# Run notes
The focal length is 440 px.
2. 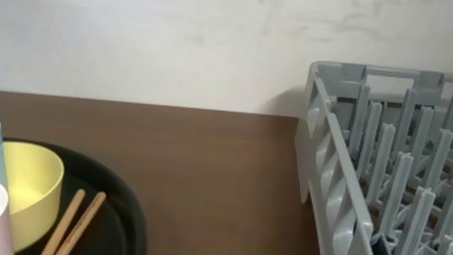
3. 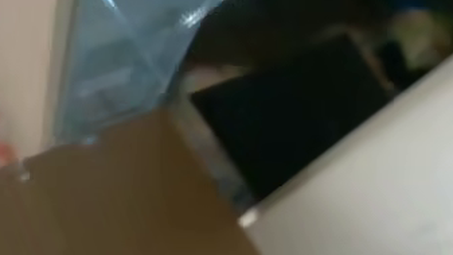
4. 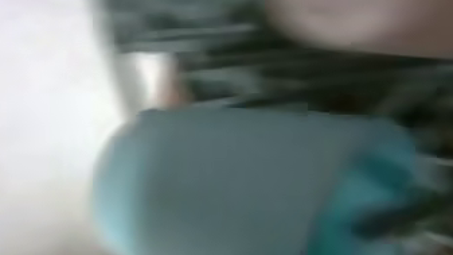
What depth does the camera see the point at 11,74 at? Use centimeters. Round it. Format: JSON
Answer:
{"estimate_cm": 46}
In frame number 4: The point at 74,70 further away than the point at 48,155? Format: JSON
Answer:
{"estimate": false}
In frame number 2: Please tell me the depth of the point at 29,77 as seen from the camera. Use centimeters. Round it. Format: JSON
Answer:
{"estimate_cm": 63}
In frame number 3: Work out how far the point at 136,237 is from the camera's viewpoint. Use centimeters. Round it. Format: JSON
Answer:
{"estimate_cm": 102}
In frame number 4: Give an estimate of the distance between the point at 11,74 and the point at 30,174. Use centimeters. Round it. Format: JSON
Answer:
{"estimate_cm": 21}
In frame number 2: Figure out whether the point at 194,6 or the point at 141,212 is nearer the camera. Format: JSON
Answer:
{"estimate": "point at 141,212"}
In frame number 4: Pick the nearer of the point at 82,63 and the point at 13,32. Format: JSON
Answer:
{"estimate": "point at 13,32"}
